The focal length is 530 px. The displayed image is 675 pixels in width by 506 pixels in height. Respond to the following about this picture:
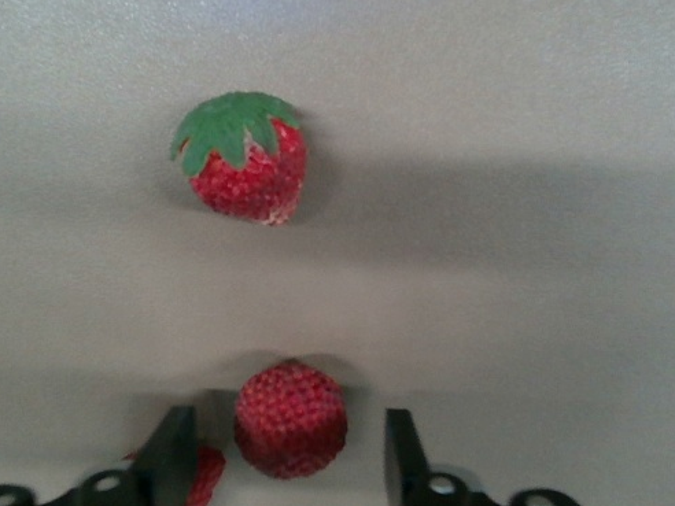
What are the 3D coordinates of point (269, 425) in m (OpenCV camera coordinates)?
(-0.019, 0.047, 0.146)

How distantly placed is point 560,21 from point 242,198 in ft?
0.311

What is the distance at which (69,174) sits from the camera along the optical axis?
143mm

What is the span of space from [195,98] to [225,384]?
8.5 centimetres

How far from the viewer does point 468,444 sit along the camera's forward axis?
174 millimetres

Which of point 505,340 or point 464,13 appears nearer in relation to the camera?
point 464,13

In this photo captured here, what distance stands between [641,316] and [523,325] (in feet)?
0.120

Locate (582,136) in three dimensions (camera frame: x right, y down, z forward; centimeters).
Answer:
(6.8, -3.2, 14.6)

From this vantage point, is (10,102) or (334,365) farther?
(334,365)

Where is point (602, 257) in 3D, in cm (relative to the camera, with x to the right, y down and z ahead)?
(7.8, 0.1, 15.7)

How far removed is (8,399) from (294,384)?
0.090 meters

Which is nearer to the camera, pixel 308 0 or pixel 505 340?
pixel 308 0

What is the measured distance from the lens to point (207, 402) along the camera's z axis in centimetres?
16.5

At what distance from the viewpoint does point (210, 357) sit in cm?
16.1

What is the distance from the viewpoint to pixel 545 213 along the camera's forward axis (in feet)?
0.499

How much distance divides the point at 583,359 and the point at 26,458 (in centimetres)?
17.9

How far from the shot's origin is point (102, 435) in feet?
0.547

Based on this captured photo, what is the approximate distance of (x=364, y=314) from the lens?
0.521 feet

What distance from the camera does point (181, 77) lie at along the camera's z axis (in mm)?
137

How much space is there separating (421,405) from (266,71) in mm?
110

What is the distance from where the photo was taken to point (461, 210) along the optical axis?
151 millimetres
